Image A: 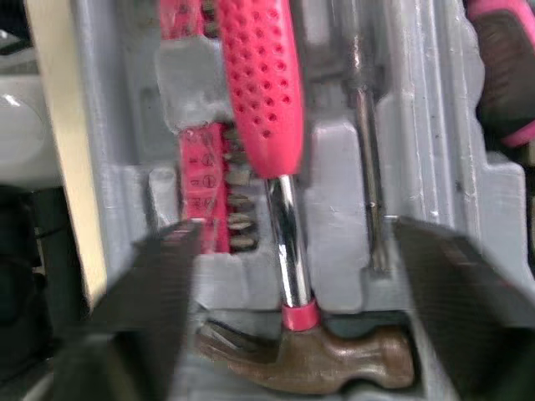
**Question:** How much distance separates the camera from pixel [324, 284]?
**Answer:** Around 4.5 inches

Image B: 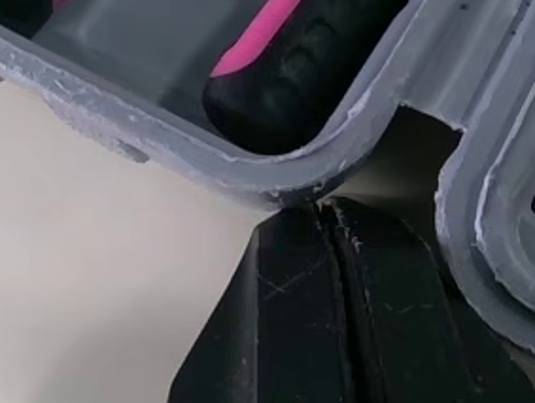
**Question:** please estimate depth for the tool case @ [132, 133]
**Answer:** Around 3.3 inches

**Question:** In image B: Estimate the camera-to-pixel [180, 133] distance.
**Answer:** Around 3.2 inches

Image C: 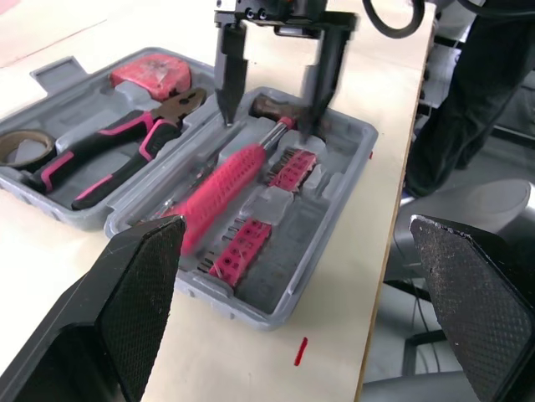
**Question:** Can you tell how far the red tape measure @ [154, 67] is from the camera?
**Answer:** Around 11.9 inches

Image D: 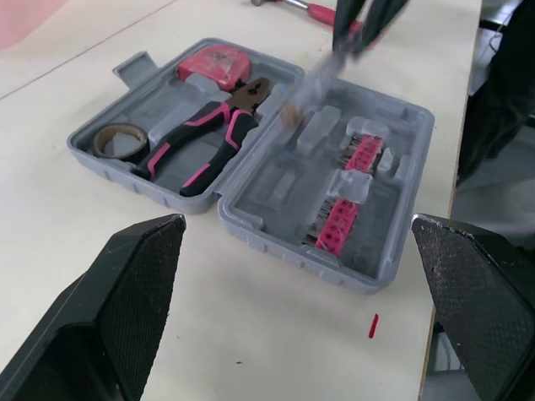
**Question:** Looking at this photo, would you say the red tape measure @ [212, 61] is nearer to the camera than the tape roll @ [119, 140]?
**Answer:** No

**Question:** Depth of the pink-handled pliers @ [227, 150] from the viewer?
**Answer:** Around 9.9 inches

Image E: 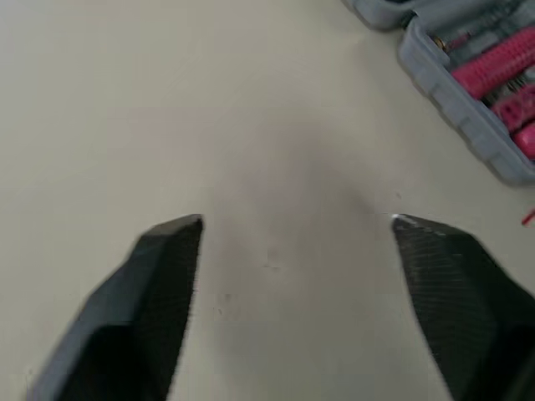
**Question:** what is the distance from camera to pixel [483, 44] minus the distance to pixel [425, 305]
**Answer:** Around 5.2 inches

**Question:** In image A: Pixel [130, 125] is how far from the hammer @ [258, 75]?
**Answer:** Around 2.5 inches

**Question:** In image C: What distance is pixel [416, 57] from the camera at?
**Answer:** Around 17.4 inches

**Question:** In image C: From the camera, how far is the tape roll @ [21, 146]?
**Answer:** Around 9.0 inches

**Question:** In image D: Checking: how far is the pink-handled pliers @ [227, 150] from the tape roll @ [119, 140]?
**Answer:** Around 3.3 inches

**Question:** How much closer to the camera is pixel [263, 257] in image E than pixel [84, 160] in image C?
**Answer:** 3.0 inches

